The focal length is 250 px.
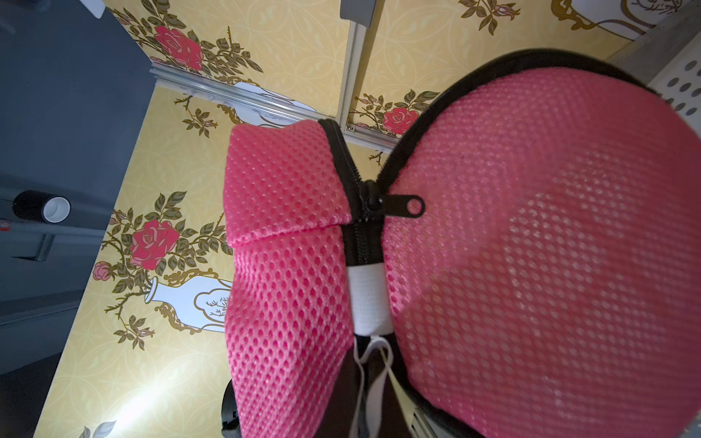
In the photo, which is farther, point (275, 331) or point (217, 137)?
point (217, 137)

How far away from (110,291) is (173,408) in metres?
0.326

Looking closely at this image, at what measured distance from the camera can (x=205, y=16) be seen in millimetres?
517

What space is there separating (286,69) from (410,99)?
0.318 meters

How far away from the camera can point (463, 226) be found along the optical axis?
0.099 meters

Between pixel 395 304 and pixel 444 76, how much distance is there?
1.836 feet

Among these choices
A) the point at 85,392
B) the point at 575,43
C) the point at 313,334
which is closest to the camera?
the point at 313,334

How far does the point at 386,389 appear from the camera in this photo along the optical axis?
7.2 centimetres

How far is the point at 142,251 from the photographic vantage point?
0.655 metres

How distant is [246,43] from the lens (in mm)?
563

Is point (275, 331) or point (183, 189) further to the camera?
point (183, 189)

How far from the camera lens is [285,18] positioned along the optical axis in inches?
18.98

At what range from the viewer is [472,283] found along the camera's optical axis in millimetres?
96

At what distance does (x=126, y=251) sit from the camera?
648 millimetres

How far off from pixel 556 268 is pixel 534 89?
7.3cm

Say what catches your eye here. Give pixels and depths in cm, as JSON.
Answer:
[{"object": "laundry bag", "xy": [531, 246], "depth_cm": 9.5}]

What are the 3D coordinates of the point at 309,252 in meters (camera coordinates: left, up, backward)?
(0.019, -0.012, -0.099)

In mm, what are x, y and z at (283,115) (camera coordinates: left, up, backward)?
(230, 301, -755)
